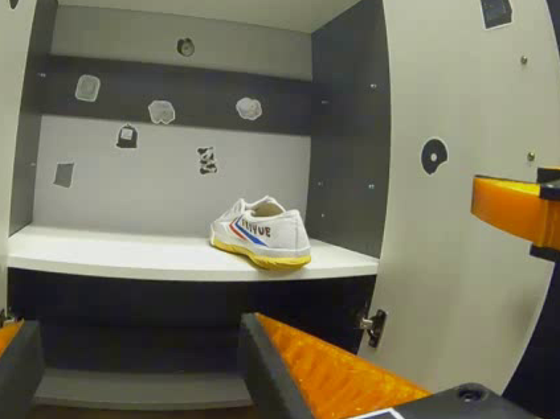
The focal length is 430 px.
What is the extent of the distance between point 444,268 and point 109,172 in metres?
0.537

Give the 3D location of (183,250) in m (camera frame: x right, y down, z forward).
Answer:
(-0.127, 0.064, 0.561)

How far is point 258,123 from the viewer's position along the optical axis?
742 mm

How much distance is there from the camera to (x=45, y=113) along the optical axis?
0.601 m

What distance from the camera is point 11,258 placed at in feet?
1.256

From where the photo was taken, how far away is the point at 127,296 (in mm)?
653

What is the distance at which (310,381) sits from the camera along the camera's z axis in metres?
0.117

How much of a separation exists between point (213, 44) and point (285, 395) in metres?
0.700

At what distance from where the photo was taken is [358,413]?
0.099 m

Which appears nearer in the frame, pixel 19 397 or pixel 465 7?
pixel 19 397

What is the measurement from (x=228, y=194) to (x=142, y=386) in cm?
41.0

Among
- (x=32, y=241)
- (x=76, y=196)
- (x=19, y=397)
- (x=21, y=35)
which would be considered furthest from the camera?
(x=76, y=196)

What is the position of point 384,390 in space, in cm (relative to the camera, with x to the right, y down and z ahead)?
(3.4, 5.9, 11.1)

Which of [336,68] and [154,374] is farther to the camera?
[336,68]

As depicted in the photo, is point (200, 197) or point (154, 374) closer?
point (154, 374)

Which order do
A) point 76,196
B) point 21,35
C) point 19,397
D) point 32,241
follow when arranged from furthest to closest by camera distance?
point 76,196
point 32,241
point 21,35
point 19,397

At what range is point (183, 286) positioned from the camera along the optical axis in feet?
2.247

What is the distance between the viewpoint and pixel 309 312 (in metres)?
0.721

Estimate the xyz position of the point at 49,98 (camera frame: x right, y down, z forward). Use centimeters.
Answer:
(-37.5, -20.4, 59.8)

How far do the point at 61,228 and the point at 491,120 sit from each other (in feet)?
2.060

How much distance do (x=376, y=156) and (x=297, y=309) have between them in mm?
355

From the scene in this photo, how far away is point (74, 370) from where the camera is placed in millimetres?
442

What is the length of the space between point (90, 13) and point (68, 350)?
2.019 feet
